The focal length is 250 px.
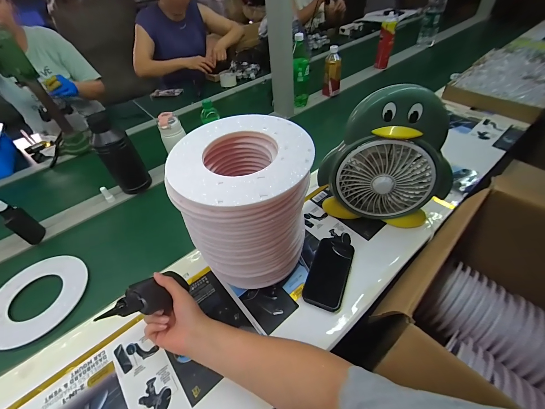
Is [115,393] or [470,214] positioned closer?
[115,393]

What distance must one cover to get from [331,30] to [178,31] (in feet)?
3.65

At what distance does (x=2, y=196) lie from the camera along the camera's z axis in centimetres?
78.6

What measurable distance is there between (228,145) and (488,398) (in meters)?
0.50

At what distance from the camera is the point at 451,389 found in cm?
35.0

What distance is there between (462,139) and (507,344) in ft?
2.19

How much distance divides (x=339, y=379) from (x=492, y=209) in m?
0.56

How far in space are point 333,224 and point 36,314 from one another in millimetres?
661

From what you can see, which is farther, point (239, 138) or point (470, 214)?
point (470, 214)

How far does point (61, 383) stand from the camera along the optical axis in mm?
415

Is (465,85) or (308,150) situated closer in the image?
(308,150)

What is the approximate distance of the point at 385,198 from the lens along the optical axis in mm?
561

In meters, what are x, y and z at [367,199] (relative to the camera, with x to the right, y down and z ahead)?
(0.219, -0.011, 0.575)

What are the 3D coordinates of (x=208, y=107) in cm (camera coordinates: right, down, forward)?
(-20.9, -31.5, 80.5)

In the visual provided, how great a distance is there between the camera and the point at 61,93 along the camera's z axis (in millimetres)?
935

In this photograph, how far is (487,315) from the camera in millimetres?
582

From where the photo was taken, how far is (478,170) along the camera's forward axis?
0.81 meters

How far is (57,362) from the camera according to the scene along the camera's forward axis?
1.492 ft

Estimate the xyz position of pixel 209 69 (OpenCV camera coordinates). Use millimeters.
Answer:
(-332, -711, 1304)

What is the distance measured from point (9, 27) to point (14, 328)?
112.9cm

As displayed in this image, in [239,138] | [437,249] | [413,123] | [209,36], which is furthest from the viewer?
[209,36]

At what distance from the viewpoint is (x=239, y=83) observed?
4.301ft

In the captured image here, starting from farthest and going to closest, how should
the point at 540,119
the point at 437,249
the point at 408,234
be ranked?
1. the point at 540,119
2. the point at 408,234
3. the point at 437,249
